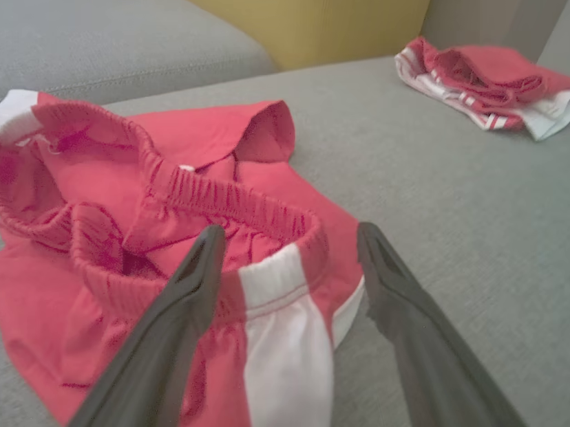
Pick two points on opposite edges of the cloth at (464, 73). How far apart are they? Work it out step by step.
True size ≈ 19.1 cm
Edge pixels: (406, 46), (569, 122)
Size in pixels = √((569 − 406)² + (122 − 46)²) = 180 px
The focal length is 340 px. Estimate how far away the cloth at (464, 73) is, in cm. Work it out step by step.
Distance from the camera = focal length × true size / size in pixels = 340 × 19.1 / 180 = 36.1 cm
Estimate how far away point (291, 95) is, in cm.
34.1
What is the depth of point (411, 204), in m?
0.225
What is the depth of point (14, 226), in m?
0.140
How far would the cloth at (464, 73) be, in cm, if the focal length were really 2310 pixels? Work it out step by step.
Distance from the camera = focal length × true size / size in pixels = 2310 × 19.1 / 180 = 245.1 cm
